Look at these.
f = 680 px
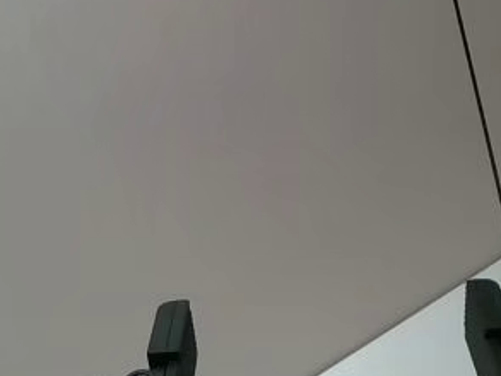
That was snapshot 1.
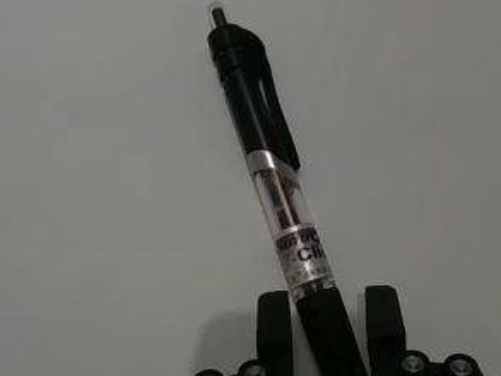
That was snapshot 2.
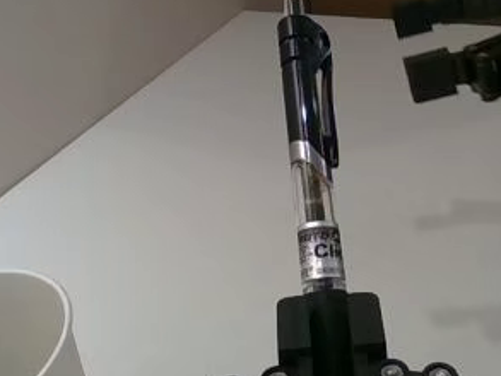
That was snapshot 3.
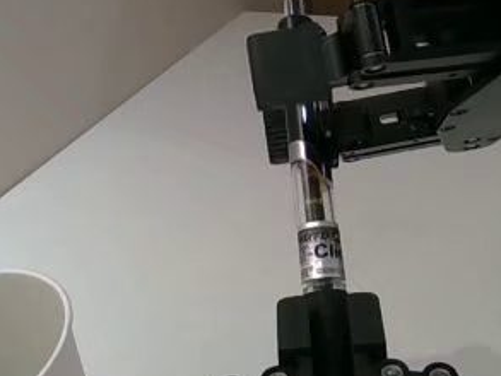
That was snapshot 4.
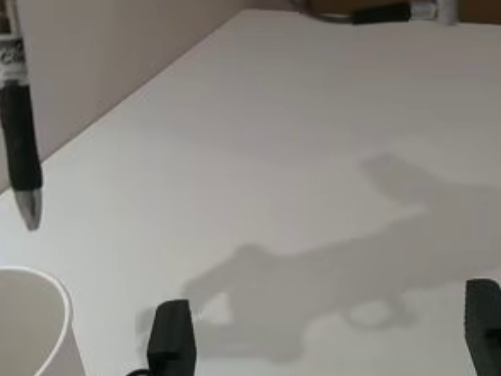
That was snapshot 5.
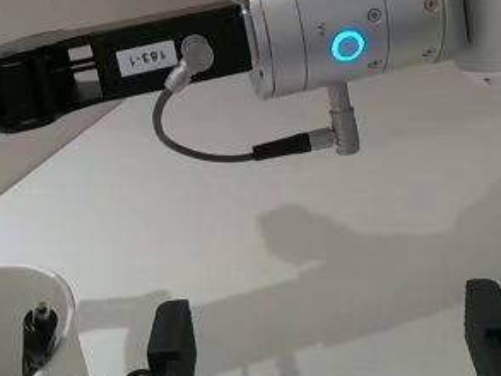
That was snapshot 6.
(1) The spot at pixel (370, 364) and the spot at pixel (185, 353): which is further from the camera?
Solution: spot at pixel (370, 364)
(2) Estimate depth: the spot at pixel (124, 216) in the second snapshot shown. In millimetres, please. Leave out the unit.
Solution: 207
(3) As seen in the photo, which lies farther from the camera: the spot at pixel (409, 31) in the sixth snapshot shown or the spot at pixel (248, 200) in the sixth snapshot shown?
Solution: spot at pixel (248, 200) in the sixth snapshot shown
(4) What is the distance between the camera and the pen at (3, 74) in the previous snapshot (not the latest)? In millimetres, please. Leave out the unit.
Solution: 234
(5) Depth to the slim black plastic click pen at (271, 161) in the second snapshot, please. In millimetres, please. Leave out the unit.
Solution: 200
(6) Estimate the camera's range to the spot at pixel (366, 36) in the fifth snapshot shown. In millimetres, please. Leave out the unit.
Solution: 728
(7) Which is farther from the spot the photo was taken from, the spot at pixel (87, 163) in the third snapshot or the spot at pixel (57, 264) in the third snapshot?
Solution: spot at pixel (87, 163) in the third snapshot
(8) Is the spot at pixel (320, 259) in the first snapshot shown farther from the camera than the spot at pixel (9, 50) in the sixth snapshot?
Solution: Yes
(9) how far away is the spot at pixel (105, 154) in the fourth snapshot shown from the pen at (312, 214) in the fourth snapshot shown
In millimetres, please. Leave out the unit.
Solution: 465
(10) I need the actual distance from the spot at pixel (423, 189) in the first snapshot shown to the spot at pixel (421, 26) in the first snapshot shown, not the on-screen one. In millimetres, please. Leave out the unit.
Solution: 138
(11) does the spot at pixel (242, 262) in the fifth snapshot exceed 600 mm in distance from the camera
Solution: No
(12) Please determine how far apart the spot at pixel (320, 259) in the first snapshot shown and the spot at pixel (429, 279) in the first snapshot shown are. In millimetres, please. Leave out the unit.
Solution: 116
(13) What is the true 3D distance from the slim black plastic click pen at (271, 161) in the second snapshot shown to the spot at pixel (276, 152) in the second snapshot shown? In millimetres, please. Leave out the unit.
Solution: 3
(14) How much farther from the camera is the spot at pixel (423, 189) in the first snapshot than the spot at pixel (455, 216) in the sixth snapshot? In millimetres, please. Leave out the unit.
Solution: 104
